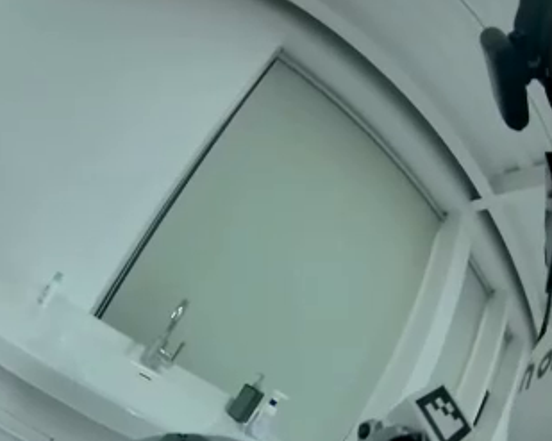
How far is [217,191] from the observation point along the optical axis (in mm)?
1227

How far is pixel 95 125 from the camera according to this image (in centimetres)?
87.8

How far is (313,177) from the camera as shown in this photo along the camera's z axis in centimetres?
150.0

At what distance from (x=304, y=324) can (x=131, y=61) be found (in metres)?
1.418

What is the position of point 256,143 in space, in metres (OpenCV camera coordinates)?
(-0.086, -0.380, 1.390)

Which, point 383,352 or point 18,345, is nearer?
point 18,345

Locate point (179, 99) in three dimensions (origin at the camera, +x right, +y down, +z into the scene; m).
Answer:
(-0.359, -0.514, 1.072)

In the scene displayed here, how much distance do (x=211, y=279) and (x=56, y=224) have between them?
0.658 metres

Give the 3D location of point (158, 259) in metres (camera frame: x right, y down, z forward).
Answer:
(-0.475, 0.146, 1.027)

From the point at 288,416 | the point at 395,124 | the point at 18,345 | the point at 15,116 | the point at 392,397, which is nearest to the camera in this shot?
the point at 18,345

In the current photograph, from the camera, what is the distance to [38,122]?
0.777m

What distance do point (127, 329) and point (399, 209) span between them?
1704 millimetres

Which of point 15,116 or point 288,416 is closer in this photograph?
point 15,116

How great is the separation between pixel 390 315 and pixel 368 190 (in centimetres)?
73.3

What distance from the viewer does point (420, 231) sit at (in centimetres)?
187.4

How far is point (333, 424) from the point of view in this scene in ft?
4.145

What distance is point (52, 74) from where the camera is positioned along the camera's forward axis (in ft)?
2.791

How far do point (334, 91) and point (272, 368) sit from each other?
1621mm

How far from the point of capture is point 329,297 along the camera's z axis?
4.542 feet

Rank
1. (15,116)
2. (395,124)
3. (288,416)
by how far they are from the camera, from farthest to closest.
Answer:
(395,124)
(288,416)
(15,116)

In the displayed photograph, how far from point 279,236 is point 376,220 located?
0.665 meters

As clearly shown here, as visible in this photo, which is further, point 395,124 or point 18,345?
point 395,124

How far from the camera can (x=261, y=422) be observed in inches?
26.32
